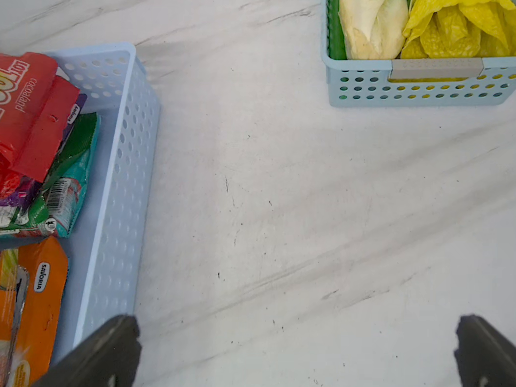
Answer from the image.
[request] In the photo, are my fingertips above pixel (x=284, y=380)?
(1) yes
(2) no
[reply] (1) yes
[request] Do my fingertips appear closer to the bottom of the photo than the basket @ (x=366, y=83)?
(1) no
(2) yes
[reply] (2) yes
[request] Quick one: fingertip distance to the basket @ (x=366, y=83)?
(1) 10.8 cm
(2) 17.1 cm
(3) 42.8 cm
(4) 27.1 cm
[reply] (4) 27.1 cm
